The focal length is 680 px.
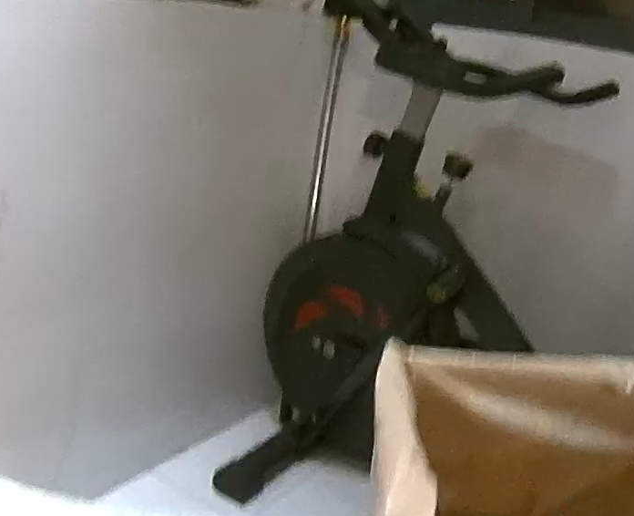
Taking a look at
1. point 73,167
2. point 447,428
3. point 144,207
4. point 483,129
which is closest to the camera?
point 447,428

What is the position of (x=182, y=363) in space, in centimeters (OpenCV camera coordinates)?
(-28.8, 21.7, 142.1)

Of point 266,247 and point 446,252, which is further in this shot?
point 266,247

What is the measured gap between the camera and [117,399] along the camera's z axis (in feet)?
4.229

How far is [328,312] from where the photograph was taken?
1.378 metres

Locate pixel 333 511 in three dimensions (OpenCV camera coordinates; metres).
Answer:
(0.028, 0.520, 1.336)

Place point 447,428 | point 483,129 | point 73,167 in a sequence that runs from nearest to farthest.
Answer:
point 447,428
point 73,167
point 483,129

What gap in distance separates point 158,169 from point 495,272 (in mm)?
742

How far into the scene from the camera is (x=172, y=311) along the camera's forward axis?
1.371 m

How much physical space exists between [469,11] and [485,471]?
4.429ft

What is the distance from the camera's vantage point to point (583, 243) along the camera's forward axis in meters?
1.311

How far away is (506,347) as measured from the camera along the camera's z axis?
46.23 inches

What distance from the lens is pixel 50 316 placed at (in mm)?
1134

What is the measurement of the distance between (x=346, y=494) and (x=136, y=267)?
0.652m

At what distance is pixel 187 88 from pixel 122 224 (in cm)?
29.0

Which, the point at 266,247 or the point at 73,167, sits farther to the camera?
the point at 266,247

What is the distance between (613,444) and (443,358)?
0.389ft

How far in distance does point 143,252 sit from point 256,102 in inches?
16.12

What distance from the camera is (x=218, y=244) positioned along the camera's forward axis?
143.3 centimetres

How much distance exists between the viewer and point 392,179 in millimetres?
1257

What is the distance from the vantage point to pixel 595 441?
36.9cm

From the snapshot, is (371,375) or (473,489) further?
(371,375)

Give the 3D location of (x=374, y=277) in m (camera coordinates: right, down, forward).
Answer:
(0.109, 0.037, 1.291)
